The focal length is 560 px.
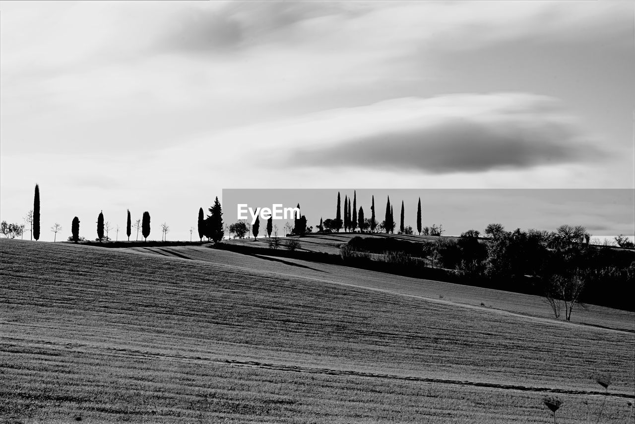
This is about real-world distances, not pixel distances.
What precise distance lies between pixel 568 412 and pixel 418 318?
64.3 feet

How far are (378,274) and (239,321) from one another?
42.8 metres

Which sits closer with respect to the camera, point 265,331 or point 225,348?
point 225,348

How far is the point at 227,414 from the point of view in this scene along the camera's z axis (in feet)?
56.5

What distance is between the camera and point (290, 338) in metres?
31.8

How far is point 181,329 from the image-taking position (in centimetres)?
3100

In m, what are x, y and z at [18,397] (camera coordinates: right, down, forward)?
(-8.67, 5.38, 16.08)

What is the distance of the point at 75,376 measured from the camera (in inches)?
736

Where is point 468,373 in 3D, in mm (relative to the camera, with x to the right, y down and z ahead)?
(7655, 8183, 28141)

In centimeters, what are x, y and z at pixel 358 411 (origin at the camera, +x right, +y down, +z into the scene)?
(140, 682, 1897)

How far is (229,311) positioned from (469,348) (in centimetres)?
1556

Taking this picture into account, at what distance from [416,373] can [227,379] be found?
981cm

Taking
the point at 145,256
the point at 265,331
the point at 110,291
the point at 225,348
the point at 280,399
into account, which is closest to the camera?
the point at 280,399

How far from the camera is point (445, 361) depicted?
30547 millimetres

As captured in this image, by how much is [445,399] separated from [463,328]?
1831 centimetres

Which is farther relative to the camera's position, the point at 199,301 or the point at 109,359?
the point at 199,301

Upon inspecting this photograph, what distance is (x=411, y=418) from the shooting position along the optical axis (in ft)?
61.9

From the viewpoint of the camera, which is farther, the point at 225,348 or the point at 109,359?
the point at 225,348

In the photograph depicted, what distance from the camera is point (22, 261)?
45.4 m

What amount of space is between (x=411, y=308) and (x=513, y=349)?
11.6 m

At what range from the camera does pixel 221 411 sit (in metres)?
17.4

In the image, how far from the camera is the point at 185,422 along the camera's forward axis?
16078 millimetres

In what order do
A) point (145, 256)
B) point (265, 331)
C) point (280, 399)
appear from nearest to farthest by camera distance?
point (280, 399) → point (265, 331) → point (145, 256)
